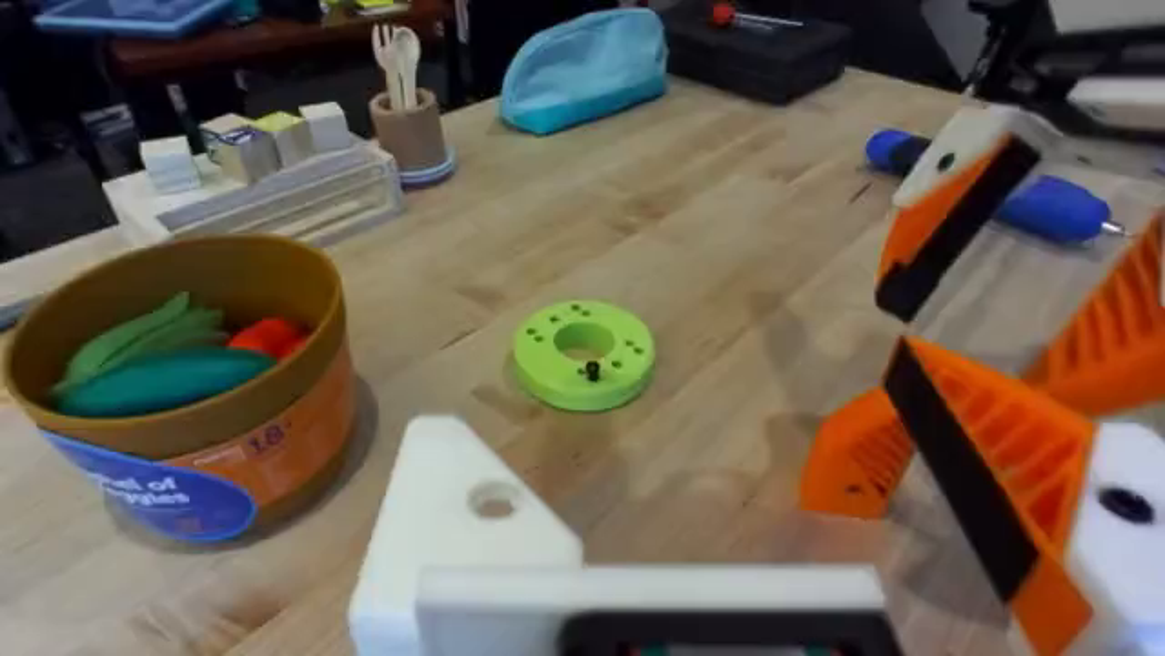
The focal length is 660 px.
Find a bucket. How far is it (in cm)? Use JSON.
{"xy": [208, 467], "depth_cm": 27.6}
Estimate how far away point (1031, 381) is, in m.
0.22
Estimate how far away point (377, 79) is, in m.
3.19
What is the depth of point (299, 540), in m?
0.32
